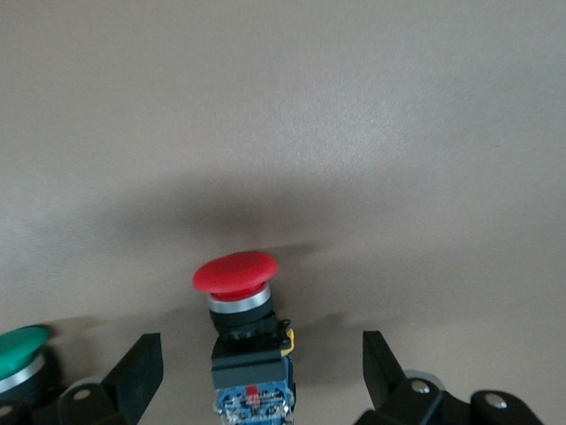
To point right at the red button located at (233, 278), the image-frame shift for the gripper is up.
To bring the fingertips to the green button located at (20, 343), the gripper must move 12.4 cm to the left, 0.7 cm down and 0.9 cm forward.
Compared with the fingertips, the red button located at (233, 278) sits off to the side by 1.3 cm to the left.
